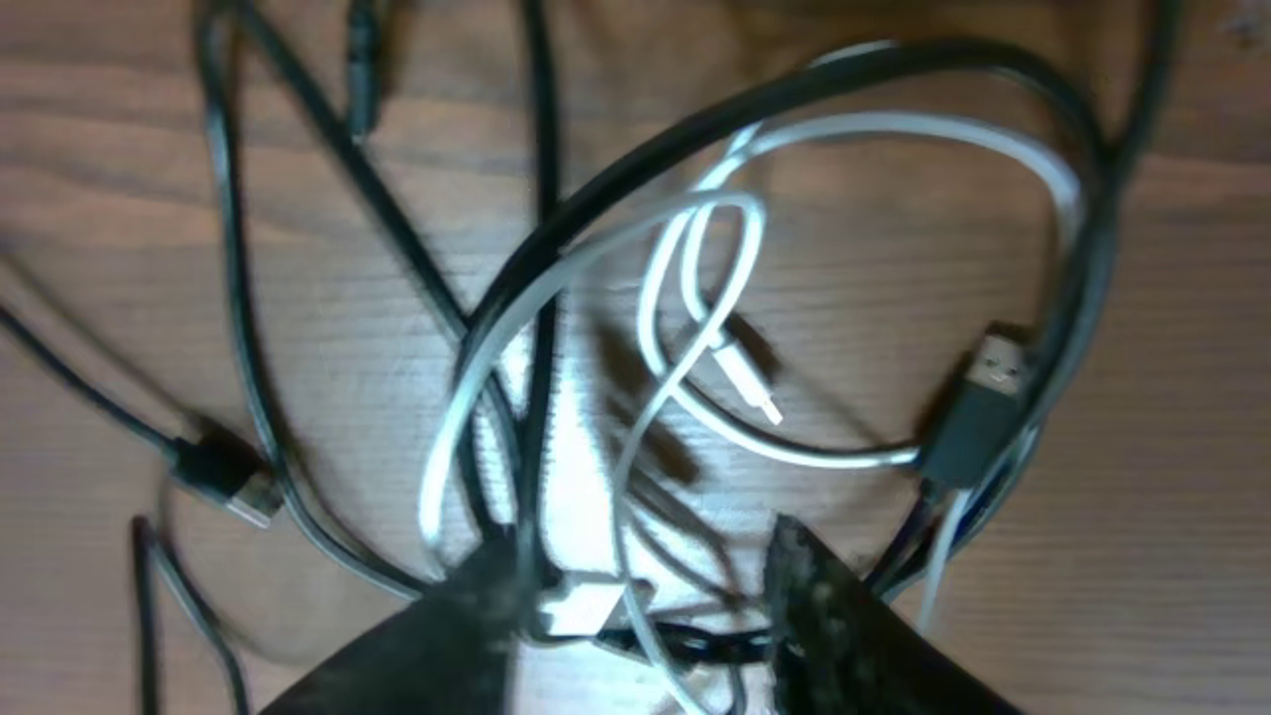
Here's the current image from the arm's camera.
**Putting the small plug located at (x=743, y=374) and the black plug located at (x=219, y=465) in a lunchbox without changing their sideways order in the image, on which side does the small plug located at (x=743, y=374) end up: left or right?
[A] right
[B] left**
[A]

**Which way, right or left in the camera's view, would the small plug located at (x=743, y=374) move if kicked on the side turned toward the black plug located at (x=219, y=465)?
[A] left
[B] right**
[B]

